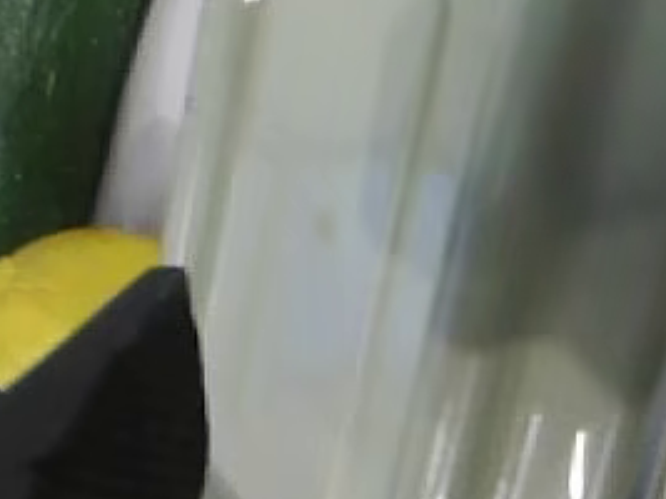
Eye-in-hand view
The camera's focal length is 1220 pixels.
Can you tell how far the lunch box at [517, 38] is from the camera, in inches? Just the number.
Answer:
4.4
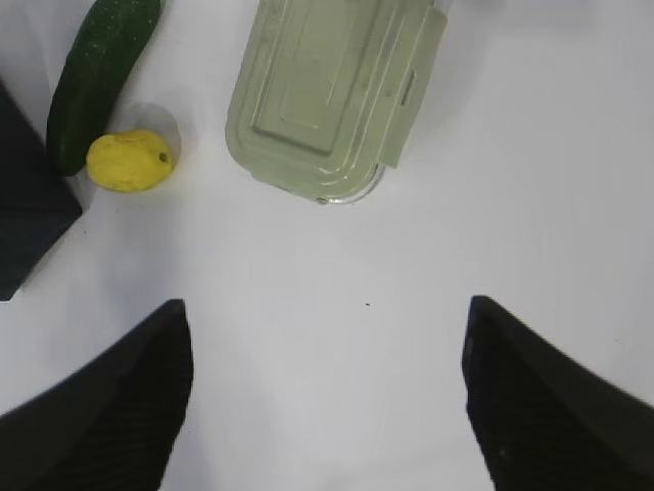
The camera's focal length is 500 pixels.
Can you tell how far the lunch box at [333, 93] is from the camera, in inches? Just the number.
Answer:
10.6
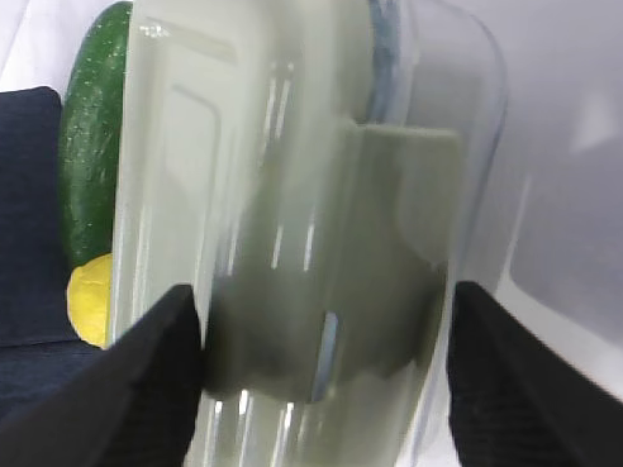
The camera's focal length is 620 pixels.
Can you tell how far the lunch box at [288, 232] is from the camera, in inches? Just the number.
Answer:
3.8
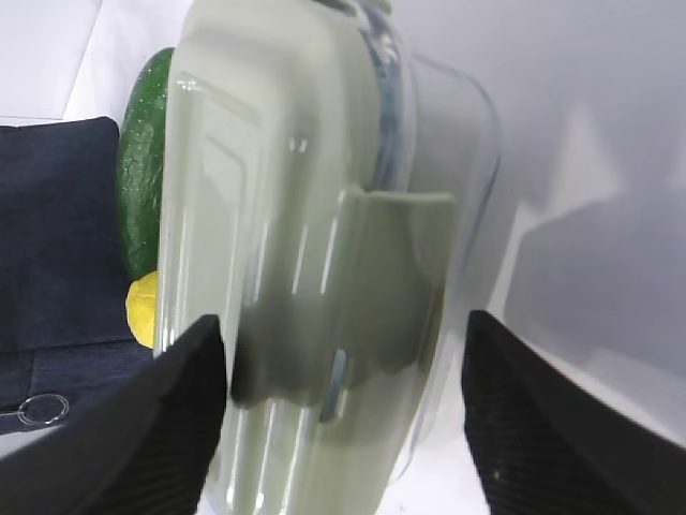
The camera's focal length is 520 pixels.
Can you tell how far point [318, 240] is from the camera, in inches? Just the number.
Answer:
3.7
